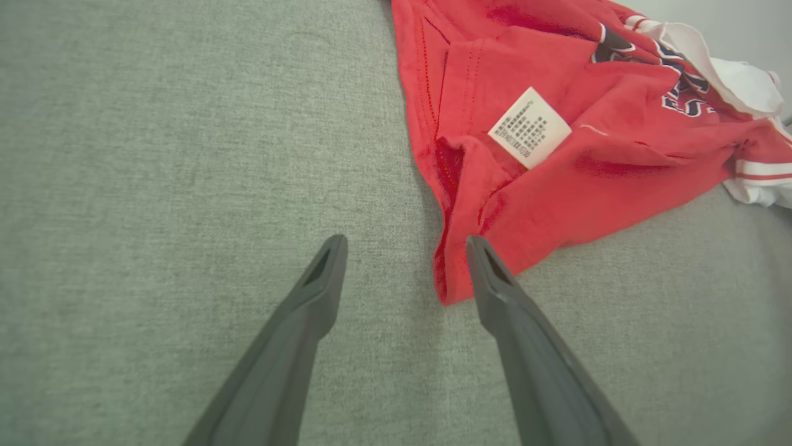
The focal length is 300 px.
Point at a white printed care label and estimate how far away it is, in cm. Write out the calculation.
Location: (529, 126)
Endpoints: (509, 110), (552, 150)
Span in the image = sqrt((552 - 509)^2 + (150 - 110)^2) = 59 px
Physical span ≈ 2.8 cm
Depth = focal length * physical span / span in the image = 300 * 2.8 / 59 = 14.2 cm
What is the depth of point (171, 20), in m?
0.136
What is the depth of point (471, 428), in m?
0.111
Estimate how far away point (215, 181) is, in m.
0.113
